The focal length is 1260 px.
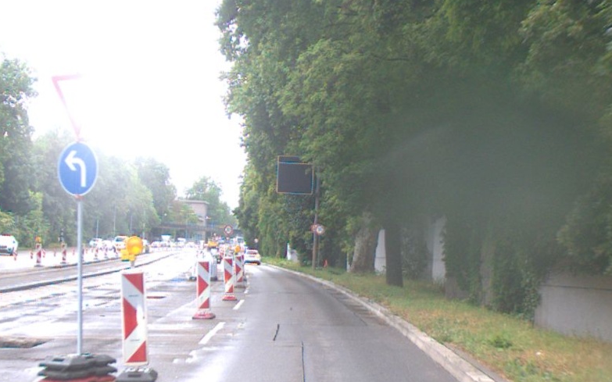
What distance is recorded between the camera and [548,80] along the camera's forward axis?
16552 mm

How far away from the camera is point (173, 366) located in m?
16.8

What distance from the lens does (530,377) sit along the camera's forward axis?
13.3 meters

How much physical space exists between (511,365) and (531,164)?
779cm

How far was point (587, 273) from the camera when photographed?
2352 centimetres

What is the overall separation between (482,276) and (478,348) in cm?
1784

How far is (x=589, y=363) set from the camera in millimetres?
16596

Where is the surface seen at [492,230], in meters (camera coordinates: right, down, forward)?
(5.03, 1.01, 33.88)

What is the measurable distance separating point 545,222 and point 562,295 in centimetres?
179

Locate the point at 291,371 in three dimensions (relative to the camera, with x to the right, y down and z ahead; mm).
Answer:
(-193, 2208, 16126)

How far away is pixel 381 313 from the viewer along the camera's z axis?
30.3m

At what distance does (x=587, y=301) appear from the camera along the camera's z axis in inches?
985

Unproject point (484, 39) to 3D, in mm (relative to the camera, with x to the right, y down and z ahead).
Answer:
(3697, -2978, 25998)

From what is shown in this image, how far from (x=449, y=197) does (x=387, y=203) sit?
10.2 meters

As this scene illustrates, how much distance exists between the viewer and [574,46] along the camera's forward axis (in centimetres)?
1598

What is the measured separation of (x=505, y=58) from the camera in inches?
1236
